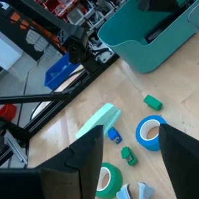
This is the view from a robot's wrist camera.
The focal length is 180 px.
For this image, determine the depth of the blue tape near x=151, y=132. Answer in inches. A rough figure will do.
Maybe 13 inches.
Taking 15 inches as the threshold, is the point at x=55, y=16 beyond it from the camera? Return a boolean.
True
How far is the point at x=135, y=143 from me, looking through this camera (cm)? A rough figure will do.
Close to 36 centimetres.
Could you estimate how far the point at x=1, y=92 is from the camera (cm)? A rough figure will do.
Approximately 468 centimetres.
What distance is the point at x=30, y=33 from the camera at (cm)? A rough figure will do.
255 centimetres.
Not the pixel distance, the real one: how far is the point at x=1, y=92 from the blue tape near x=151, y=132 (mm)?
Somewhere around 5025 millimetres.
